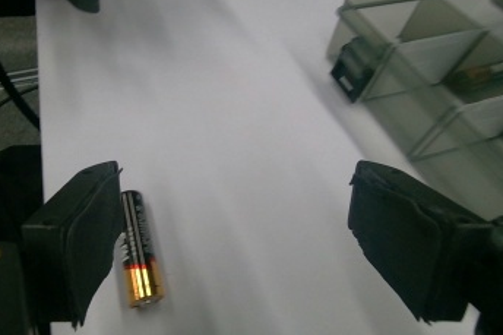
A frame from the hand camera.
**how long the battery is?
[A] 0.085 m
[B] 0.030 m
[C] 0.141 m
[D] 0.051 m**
D

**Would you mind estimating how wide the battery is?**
0.013 m

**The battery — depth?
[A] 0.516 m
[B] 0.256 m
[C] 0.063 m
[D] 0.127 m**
D

